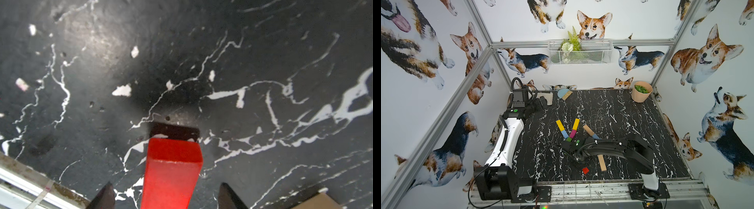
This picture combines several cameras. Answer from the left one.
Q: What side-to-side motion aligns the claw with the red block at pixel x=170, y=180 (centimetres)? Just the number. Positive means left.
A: -0.1
